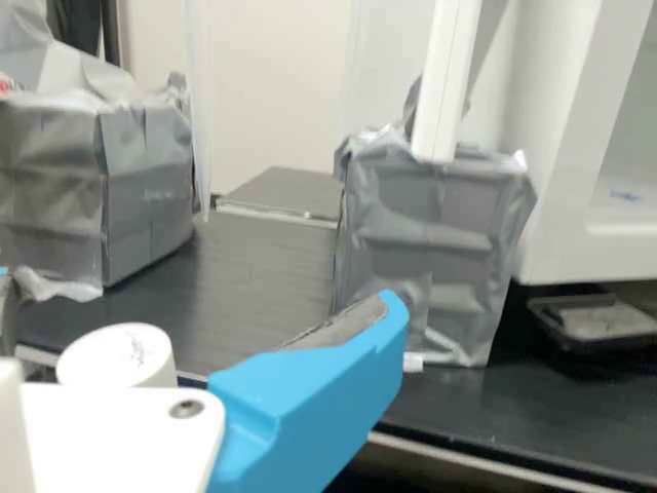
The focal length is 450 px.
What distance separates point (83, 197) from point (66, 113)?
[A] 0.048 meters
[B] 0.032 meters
A
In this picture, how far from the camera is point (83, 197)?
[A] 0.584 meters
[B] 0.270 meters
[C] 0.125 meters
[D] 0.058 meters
B
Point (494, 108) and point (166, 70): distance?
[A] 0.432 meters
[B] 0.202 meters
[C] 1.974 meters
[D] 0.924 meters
D
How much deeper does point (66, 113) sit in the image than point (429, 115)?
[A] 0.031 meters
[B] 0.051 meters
B
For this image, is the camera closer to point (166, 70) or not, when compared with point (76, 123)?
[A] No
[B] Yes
A
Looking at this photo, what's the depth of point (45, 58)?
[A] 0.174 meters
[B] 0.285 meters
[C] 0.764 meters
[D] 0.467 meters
B
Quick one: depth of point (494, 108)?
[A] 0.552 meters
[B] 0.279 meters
B
